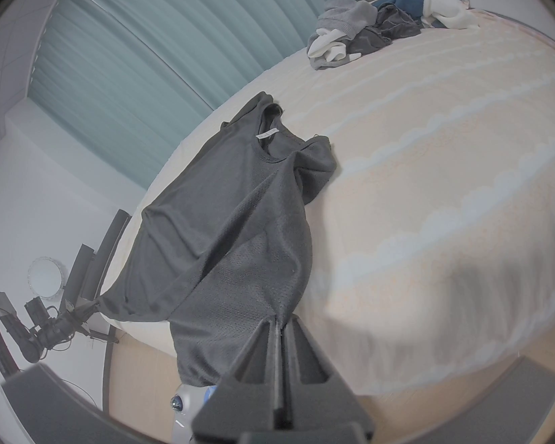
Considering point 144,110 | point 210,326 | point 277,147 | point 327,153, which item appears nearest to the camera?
point 210,326

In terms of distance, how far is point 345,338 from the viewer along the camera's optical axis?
0.077 meters

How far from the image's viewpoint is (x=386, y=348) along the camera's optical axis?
0.208ft

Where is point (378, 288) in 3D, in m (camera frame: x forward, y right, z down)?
(0.080, 0.053, 0.034)

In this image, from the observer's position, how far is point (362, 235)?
9.9 centimetres

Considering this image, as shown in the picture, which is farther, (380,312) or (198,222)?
(198,222)

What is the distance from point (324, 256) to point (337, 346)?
0.053 metres

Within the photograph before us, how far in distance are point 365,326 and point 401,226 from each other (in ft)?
0.190

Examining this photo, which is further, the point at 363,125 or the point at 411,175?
the point at 363,125

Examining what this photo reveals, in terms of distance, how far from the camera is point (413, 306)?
0.216 feet

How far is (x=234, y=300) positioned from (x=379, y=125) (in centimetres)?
19.4

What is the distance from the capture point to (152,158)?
5.833 ft

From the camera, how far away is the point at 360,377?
0.208 feet

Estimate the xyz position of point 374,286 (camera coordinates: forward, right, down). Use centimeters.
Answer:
(8.2, 5.1, 3.4)

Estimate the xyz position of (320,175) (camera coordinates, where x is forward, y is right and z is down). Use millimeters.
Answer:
(134, 34, -37)

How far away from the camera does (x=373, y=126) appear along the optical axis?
0.462 ft

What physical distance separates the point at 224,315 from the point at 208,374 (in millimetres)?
62

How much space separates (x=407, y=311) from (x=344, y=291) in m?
0.035

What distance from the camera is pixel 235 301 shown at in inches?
4.58

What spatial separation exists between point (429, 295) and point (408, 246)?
0.091ft

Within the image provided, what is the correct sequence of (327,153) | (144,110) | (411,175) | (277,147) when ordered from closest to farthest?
(411,175)
(327,153)
(277,147)
(144,110)

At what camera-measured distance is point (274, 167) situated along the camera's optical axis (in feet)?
0.582

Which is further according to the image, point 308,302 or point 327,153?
point 327,153
